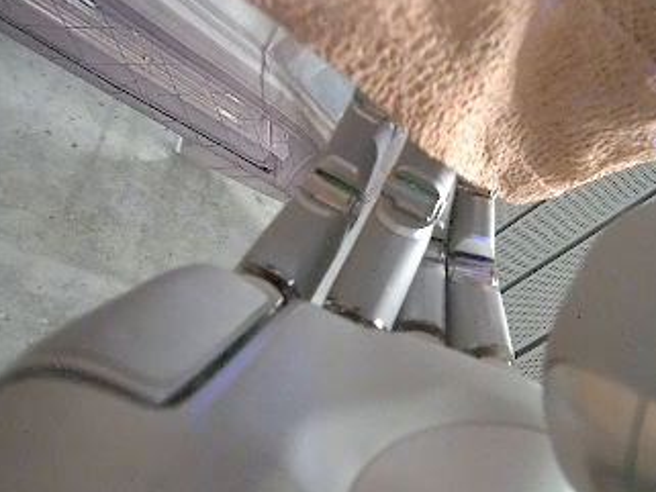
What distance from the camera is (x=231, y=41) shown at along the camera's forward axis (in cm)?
73.2

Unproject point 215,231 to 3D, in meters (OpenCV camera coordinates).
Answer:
(-0.198, -0.027, 0.958)

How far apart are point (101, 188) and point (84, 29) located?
0.220 m

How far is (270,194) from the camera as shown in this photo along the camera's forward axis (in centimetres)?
99.0

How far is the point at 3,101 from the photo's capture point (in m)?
0.783

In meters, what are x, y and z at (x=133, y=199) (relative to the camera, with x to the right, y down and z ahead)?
(-0.300, -0.074, 0.857)

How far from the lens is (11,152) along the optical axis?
75.0 centimetres

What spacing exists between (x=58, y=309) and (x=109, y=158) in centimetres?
27.9

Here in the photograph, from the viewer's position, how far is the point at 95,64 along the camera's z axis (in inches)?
28.90

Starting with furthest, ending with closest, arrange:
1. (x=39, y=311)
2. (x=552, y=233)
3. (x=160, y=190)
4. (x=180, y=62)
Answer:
(x=552, y=233) → (x=160, y=190) → (x=180, y=62) → (x=39, y=311)

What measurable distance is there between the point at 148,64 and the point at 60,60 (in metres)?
0.101

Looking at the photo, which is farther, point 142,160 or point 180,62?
point 142,160

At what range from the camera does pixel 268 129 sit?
2.773ft

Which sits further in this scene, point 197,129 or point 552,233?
point 552,233

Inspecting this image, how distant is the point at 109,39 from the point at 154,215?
26.4 centimetres

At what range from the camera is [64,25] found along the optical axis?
693 millimetres

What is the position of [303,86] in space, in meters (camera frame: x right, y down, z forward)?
(-0.032, -0.241, 0.769)

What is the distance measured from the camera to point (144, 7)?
2.270 feet

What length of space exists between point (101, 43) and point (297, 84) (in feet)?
0.844

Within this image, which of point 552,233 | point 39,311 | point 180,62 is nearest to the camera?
point 39,311

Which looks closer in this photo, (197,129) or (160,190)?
(197,129)

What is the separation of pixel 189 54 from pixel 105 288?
33.2 cm

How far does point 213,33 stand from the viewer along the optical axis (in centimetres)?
72.2
